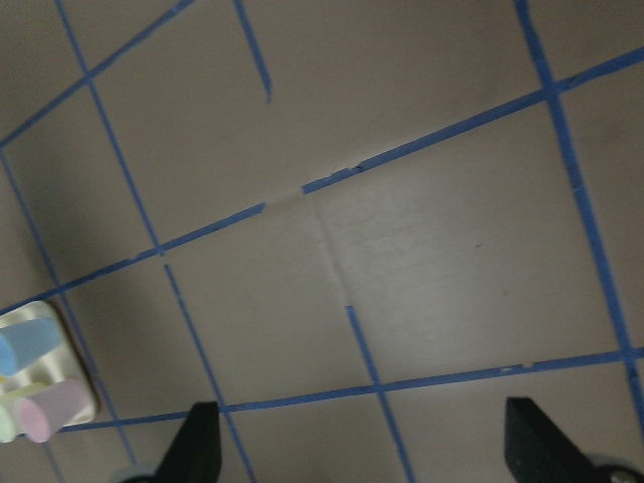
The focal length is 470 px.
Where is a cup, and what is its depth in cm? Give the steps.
Pixel: (25, 341)
Edges: (22, 322), (33, 362)
Size in pixels = sqrt((33 - 22)^2 + (362 - 322)^2) = 41 px
Actual size: about 6.6 cm
Depth = focal length * actual size / size in pixels = 470 * 6.6 / 41 = 75.7 cm
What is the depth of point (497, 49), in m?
0.391
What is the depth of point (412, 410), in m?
0.521
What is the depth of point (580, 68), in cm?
37.0
